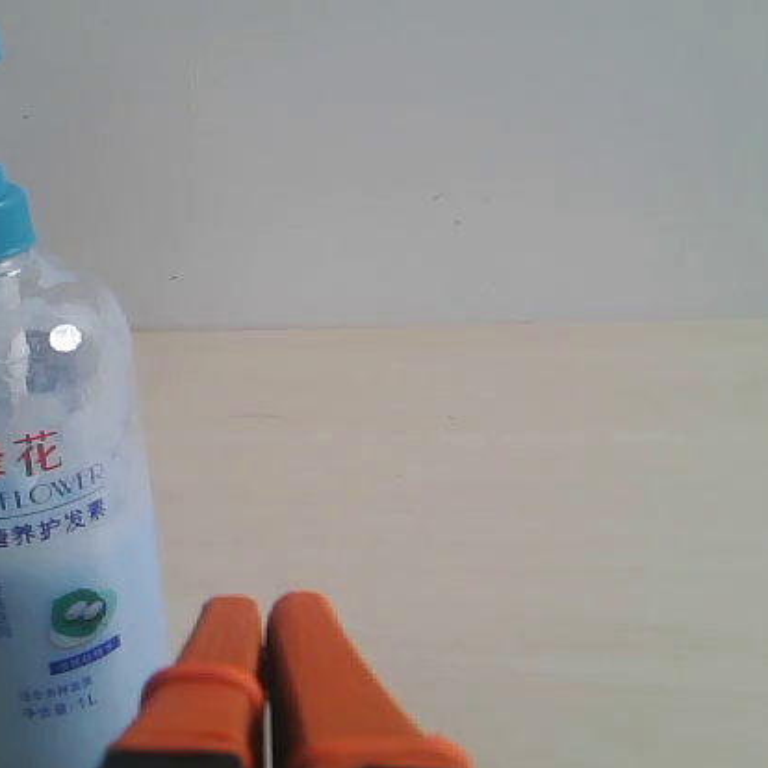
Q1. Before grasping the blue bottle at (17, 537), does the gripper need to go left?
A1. yes

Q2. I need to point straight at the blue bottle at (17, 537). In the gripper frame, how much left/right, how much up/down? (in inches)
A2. 2.9in left / 2.5in down.

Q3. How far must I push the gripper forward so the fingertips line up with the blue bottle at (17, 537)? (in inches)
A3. 6.1in forward.

